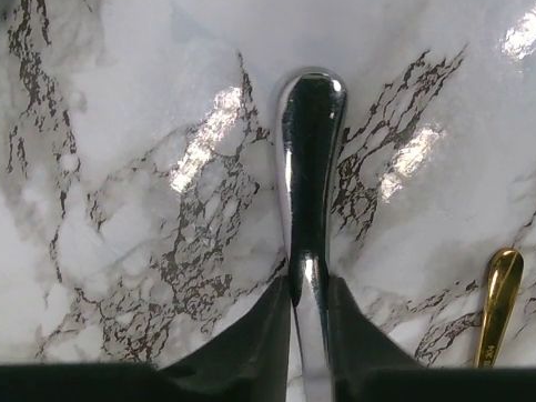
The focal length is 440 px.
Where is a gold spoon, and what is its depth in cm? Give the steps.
Position in the image: (507, 263)
Endpoints: (484, 305), (511, 312)
Apparent span = sqrt((511 - 484)^2 + (312 - 305)^2) = 28 px
Physical span ≈ 1.0 cm
Distance from the camera = focal length * physical span / apparent span = 440 * 1.0 / 28 = 15.7 cm
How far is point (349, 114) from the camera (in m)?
0.12
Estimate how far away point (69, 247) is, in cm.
14.2
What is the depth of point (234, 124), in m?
0.12
